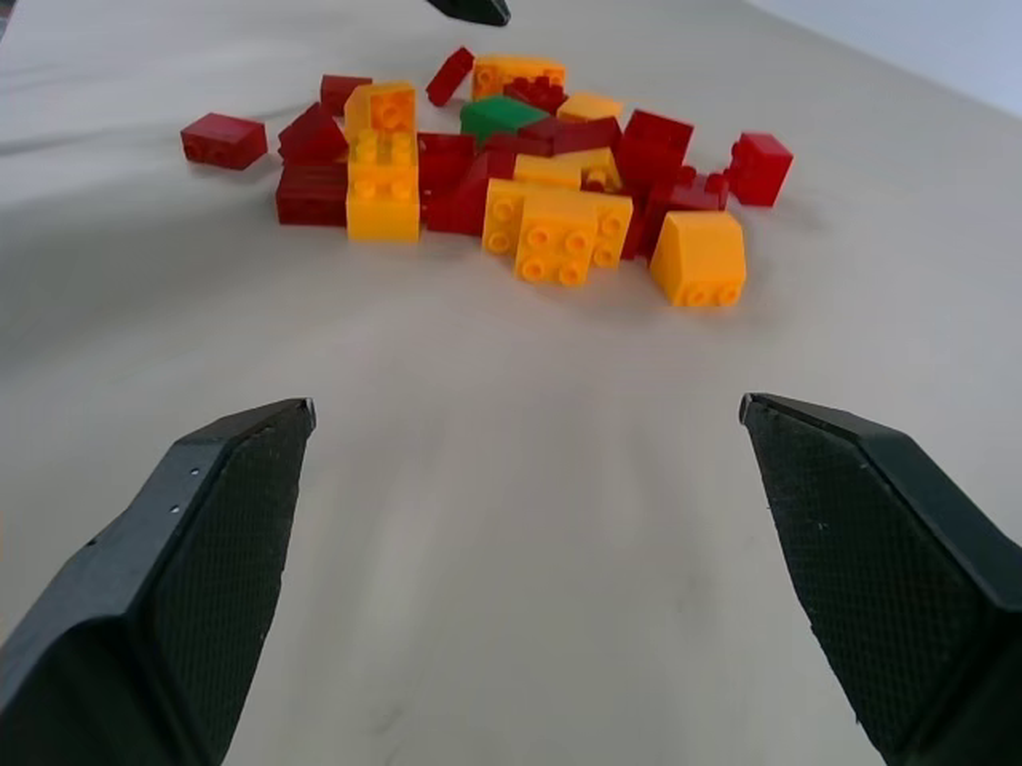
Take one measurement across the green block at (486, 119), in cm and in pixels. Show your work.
Physical span: about 3.8 cm
Endpoints: (459, 129), (526, 105)
Apparent span = sqrt((526 - 459)^2 + (129 - 105)^2) = 71 px
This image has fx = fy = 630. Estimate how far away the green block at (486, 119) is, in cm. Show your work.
Depth = focal length * physical span / apparent span = 630 * 3.8 / 71 = 33.7 cm
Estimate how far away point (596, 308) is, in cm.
25.7
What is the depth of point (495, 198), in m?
0.26
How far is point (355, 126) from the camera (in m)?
0.32
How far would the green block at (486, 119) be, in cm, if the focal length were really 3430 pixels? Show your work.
Depth = focal length * physical span / apparent span = 3430 * 3.8 / 71 = 183.6 cm
